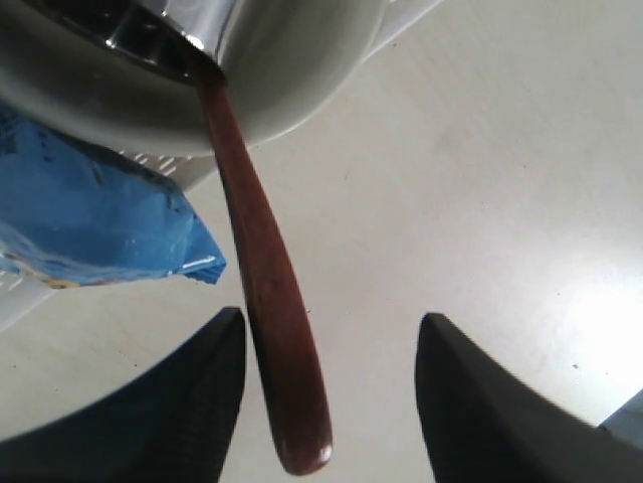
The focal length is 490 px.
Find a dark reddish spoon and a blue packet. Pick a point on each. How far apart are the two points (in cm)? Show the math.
Dark reddish spoon: pixel (284, 344), depth ≈ 11.4 cm
Blue packet: pixel (90, 216), depth ≈ 11.3 cm
Difference in the image plane ≈ 5.3 cm
Depth difference = 11.4 − 11.3 = 0.1 cm
Distance = √(difference in the image plane² + depth difference²) = √(5.3² + 0.1²) = 5.3 cm
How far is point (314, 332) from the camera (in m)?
0.317
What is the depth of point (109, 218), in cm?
11.7
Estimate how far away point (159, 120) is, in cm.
13.1
